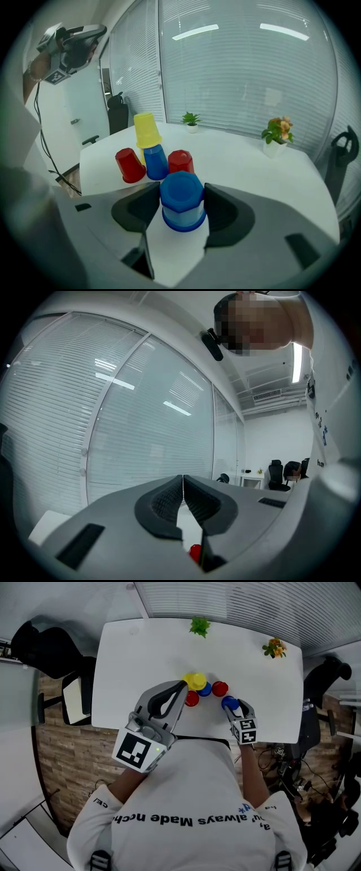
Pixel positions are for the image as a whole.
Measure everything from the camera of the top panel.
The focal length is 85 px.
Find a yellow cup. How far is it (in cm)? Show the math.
Pixel: (145, 130)
Endpoints: (136, 132), (156, 127)
Apparent size = sqrt((156 - 136)**2 + (132 - 127)**2) = 21 px
Real size ~ 4.9 cm
Distance from the camera = focal length * real size / apparent size = 85 * 4.9 / 21 = 19.8 cm
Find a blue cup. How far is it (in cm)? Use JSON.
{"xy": [182, 199], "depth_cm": 7.5}
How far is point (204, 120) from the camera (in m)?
0.492
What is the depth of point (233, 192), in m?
0.062
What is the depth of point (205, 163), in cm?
24.8
